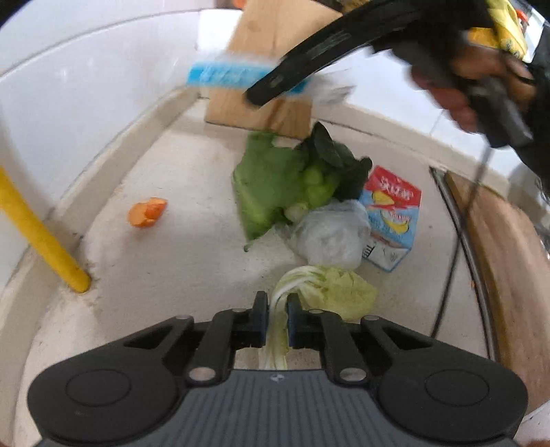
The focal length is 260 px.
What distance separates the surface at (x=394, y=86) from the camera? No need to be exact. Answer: Approximately 341 mm.
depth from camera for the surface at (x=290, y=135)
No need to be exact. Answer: That's 340 mm.
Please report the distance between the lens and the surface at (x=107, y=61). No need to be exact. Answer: It's about 163 mm away.
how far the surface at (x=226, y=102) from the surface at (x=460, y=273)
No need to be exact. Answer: Approximately 370 mm.
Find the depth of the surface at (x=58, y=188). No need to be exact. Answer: Somewhere near 160 mm.
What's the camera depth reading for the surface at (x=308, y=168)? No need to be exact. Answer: Roughly 222 mm.
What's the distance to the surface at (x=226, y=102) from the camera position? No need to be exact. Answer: Estimated at 309 mm.
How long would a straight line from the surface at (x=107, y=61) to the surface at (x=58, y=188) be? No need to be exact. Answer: About 128 mm apart.
